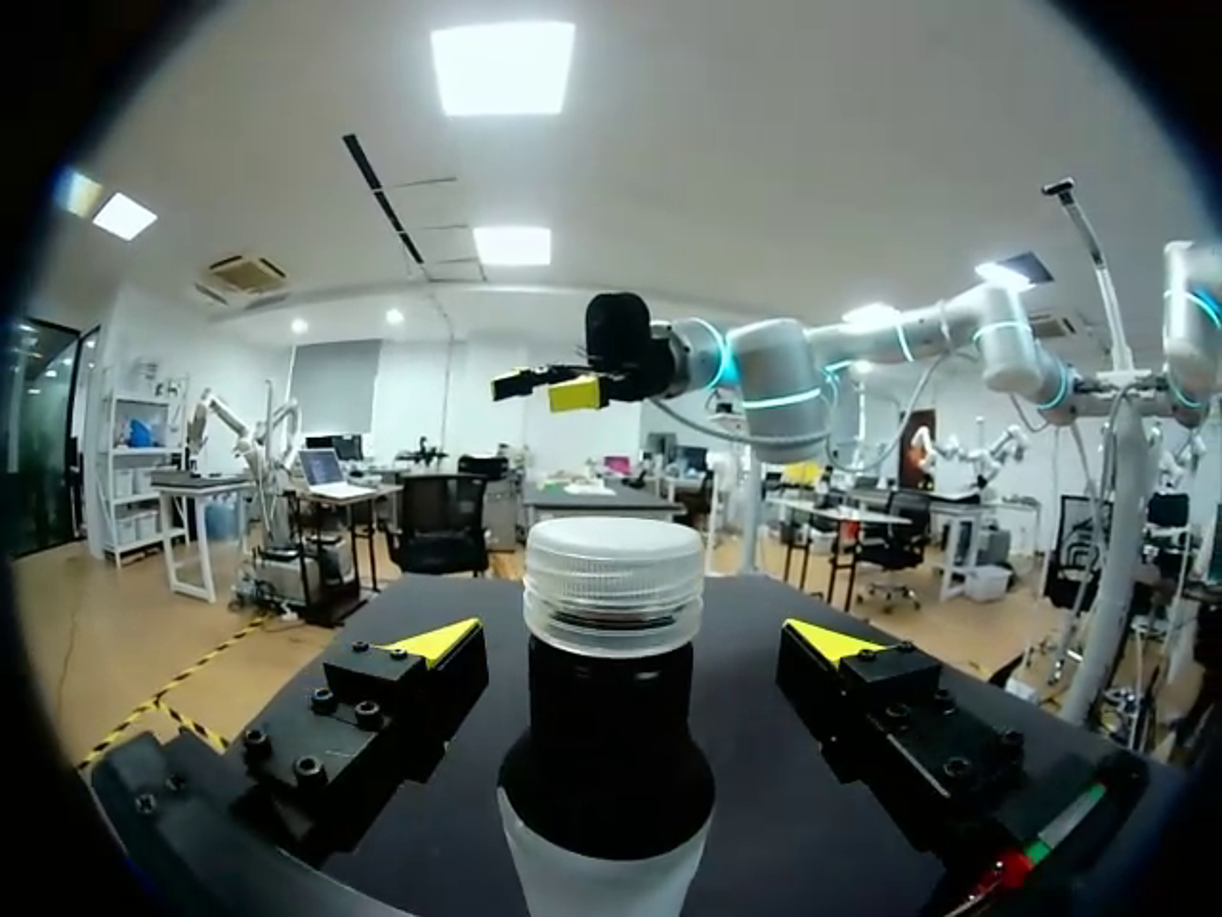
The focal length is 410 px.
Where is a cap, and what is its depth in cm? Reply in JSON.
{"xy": [611, 575], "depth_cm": 6.8}
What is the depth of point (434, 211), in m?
1.68
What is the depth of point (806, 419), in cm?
41.1
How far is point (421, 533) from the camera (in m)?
1.59
